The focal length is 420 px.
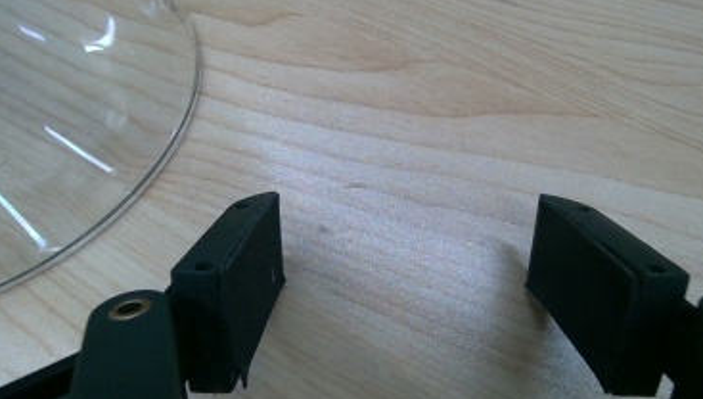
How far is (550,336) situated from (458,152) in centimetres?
5.5

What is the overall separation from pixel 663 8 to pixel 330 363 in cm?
17.0

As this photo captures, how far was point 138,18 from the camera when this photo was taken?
0.500 feet

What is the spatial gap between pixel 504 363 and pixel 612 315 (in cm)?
3.6

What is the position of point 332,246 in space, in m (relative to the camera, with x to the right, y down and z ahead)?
(-0.005, 0.012, 0.110)

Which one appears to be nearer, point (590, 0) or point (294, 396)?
point (294, 396)

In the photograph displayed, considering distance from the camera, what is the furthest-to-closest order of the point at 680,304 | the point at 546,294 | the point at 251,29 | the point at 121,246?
the point at 251,29 > the point at 121,246 > the point at 546,294 > the point at 680,304

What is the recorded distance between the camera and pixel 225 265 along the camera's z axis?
0.063m

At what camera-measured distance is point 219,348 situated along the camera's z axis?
0.064 m

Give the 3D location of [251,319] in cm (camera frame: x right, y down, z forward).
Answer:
(-1.7, 2.1, 7.4)

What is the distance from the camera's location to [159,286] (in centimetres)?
10.7

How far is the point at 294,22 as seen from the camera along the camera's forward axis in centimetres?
14.9

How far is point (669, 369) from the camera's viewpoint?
63 millimetres

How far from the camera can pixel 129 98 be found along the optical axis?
135 mm

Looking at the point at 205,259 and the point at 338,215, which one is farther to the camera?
the point at 338,215

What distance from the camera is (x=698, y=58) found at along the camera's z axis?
13.5 centimetres

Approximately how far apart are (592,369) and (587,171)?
6.5cm

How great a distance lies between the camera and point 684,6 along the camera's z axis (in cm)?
14.7

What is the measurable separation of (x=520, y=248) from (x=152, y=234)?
0.319ft

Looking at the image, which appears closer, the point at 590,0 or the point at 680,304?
the point at 680,304

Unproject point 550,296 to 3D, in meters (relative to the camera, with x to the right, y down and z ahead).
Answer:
(0.043, 0.021, 0.088)

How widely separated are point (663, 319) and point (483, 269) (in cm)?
4.6

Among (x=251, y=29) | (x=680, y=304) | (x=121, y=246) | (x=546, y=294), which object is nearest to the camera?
(x=680, y=304)
